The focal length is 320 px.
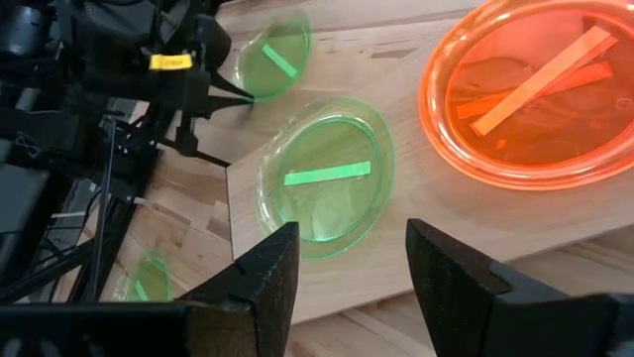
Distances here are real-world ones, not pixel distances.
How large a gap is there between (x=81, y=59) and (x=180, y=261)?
291 mm

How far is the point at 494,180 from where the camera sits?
21.8cm

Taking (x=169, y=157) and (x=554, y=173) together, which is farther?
(x=169, y=157)

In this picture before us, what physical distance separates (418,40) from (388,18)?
0.059 meters

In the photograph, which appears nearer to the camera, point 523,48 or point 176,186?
point 523,48

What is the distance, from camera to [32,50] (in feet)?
1.044

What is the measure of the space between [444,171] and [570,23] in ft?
0.441

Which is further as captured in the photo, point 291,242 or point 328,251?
point 328,251

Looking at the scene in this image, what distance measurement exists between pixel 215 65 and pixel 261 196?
337 mm

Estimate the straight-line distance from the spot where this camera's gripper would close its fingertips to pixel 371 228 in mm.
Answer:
167

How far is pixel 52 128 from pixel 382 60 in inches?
18.91

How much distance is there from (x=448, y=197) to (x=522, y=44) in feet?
0.424

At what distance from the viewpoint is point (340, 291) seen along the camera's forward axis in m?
0.273

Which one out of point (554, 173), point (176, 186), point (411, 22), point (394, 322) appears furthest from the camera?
point (176, 186)

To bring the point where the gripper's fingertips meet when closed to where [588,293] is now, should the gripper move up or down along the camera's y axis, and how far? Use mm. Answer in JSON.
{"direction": "down", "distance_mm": 62}

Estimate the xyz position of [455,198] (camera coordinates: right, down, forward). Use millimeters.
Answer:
(99, 15, 241)

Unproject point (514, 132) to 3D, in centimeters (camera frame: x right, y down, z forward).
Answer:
(13.7, -3.4, 22.9)

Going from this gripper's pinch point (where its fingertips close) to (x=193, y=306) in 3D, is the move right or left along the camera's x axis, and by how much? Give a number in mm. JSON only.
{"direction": "left", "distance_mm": 26}

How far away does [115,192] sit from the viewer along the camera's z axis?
59.6 centimetres

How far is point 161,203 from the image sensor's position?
0.554m

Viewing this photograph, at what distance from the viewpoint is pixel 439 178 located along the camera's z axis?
252mm

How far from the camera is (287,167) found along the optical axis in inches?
13.58

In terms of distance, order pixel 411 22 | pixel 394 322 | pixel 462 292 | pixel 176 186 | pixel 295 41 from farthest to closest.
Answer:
1. pixel 176 186
2. pixel 295 41
3. pixel 411 22
4. pixel 394 322
5. pixel 462 292

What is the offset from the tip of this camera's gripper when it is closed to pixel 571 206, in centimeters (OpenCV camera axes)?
(14.6, -0.1, 9.2)

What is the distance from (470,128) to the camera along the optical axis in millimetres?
247

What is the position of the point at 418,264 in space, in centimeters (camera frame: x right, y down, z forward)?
(2.7, 2.4, 9.2)

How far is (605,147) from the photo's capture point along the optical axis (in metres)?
0.194
